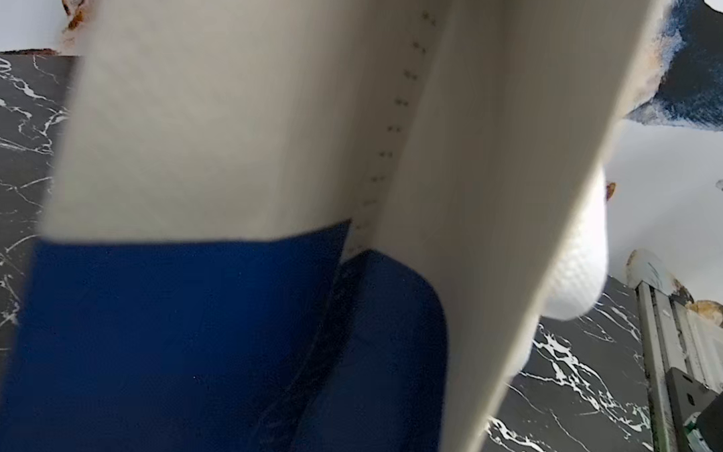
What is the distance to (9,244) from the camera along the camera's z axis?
0.982 ft

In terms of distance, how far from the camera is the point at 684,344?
51.0 centimetres

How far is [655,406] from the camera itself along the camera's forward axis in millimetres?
393

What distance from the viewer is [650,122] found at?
1.852 feet

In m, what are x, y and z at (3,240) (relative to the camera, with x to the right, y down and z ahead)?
(-0.218, 0.009, 0.300)

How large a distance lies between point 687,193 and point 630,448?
1.250ft

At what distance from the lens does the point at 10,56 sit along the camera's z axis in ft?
1.612

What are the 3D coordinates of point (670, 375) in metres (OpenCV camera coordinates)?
(0.318, 0.144, 0.429)

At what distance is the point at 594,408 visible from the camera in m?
0.363

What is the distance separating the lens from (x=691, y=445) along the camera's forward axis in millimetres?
347

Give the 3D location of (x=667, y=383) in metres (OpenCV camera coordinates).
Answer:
(0.312, 0.150, 0.425)

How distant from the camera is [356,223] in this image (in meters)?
0.093

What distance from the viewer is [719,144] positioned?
53.2cm
